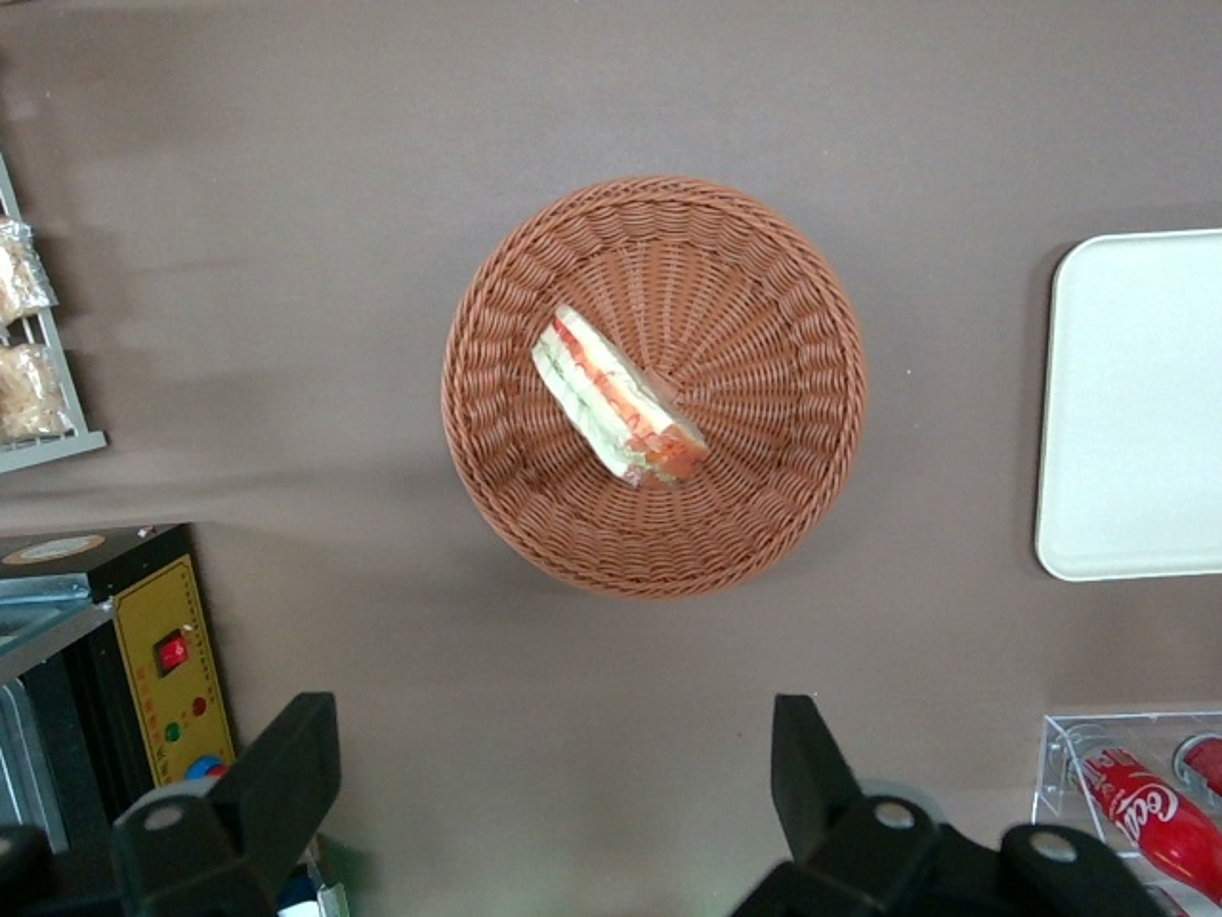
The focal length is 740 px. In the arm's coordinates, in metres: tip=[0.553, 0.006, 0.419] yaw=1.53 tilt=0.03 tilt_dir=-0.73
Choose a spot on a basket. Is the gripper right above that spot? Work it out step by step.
Basket: at (707, 287)
Going straight down, the gripper lands at: (601, 464)
Error right in the image ≈ 0.075 m
Error up in the image ≈ 0.110 m
Image right, in the arm's axes = (cos(yaw), sin(yaw)) = (cos(1.53), sin(1.53)) = (0.041, 0.999)
Image up, in the arm's axes = (-sin(yaw), cos(yaw)) = (-0.999, 0.041)
Move = error right × image right + error up × image up = 0.075 × (0.041, 0.999) + 0.110 × (-0.999, 0.041) = (-0.107, 0.079) m
Goal = tip + move = (0.553, 0.006) + (-0.107, 0.079) = (0.446, 0.085) m
Distance to move = √((-0.107)² + 0.079²) = 0.133 m
Lined up (within 0.02 m)? 0.133 ≥ 0.02, so no
